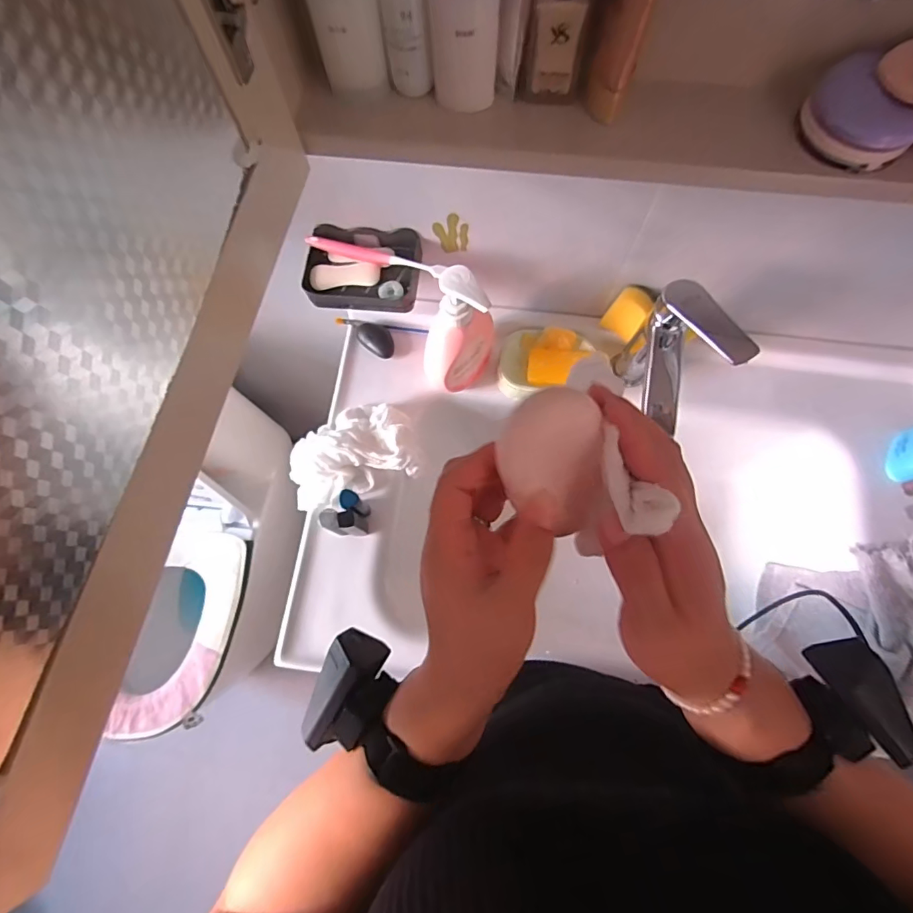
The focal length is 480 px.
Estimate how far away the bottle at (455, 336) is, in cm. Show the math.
Opposite edges: (463, 265), (449, 392)
Real span ≈ 15.2 cm
Span in pixels = √((463 − 449)² + (392 − 265)²) = 128 px
Depth = focal length × real span ÷ span in pixels = 480 × 15.2 ÷ 128 = 57.0 cm
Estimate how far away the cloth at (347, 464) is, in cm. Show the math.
Opposite edges: (289, 476), (414, 428)
Real span ≈ 17.6 cm
Span in pixels = √((414 − 289)² + (476 − 428)²) = 134 px
Depth = focal length × real span ÷ span in pixels = 480 × 17.6 ÷ 134 = 63.0 cm
